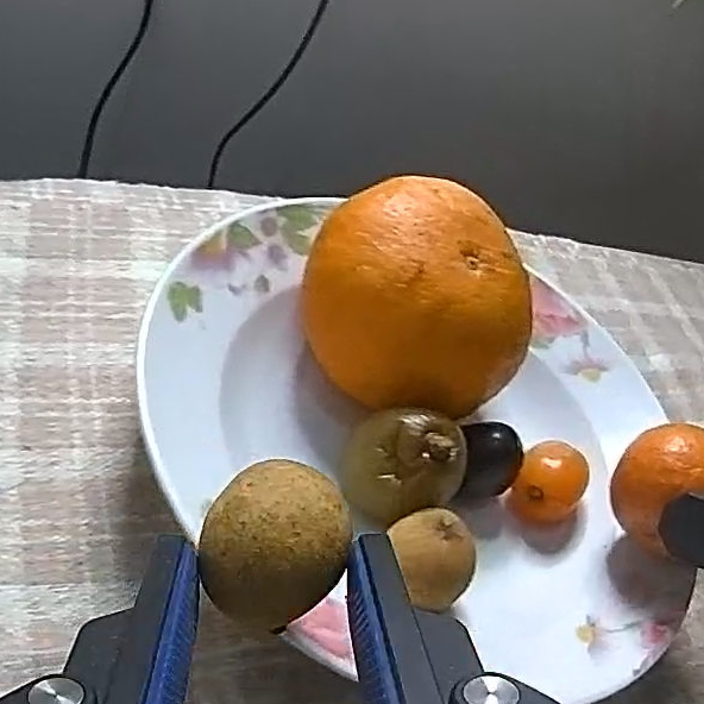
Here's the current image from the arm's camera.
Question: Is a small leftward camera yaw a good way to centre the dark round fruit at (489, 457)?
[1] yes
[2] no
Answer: 2

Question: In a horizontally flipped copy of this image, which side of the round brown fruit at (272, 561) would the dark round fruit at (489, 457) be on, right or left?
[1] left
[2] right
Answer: 1

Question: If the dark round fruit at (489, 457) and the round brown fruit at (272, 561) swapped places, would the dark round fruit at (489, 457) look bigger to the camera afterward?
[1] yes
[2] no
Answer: 1

